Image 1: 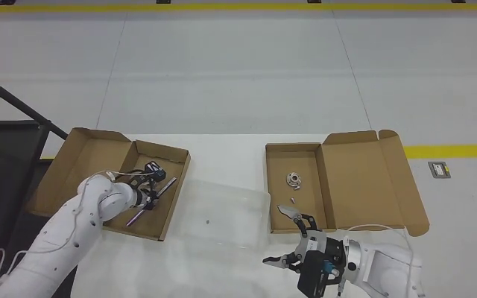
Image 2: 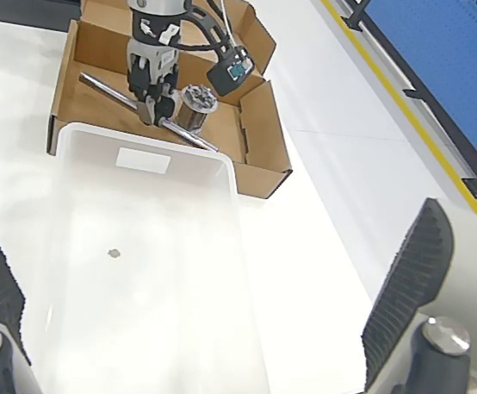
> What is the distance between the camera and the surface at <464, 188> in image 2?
198.1 cm
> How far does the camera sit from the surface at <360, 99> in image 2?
208.3 cm
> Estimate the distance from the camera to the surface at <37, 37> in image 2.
58.5 cm
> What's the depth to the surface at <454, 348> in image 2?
7.4 cm
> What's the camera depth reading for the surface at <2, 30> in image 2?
56.3 cm
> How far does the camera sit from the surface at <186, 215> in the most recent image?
51.9 cm
